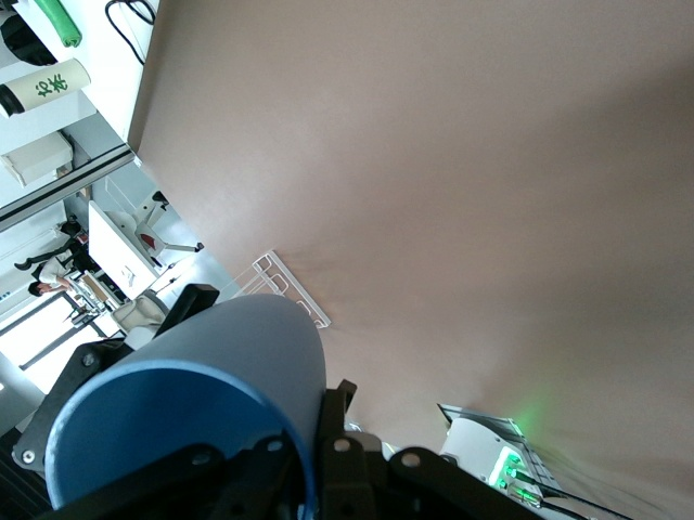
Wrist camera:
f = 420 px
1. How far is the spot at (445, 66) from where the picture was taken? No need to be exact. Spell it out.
Forty-three centimetres
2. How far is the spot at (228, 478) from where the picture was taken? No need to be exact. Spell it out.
Eleven centimetres
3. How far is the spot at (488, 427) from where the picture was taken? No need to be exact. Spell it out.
Eighty-six centimetres
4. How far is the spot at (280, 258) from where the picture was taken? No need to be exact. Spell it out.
Ninety-nine centimetres
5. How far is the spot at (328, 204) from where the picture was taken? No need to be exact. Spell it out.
Seventy-two centimetres
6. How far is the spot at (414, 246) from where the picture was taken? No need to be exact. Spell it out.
Sixty-four centimetres
